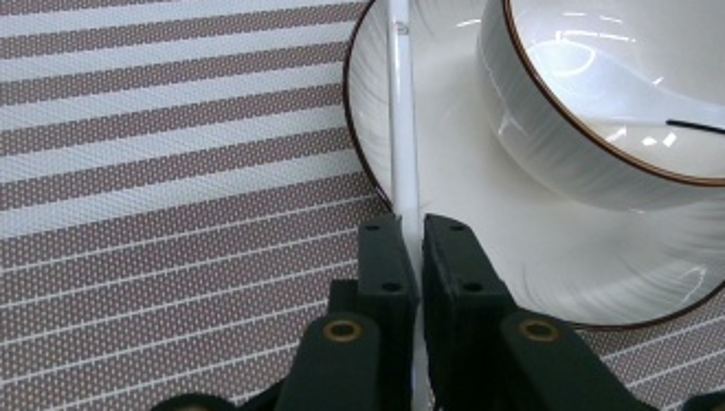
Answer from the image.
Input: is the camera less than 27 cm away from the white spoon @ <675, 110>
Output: Yep
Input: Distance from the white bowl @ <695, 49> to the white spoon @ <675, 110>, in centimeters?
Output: 3.9
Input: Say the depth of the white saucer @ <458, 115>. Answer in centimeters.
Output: 21.6
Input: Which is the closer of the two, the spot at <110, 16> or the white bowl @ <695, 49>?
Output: white bowl @ <695, 49>
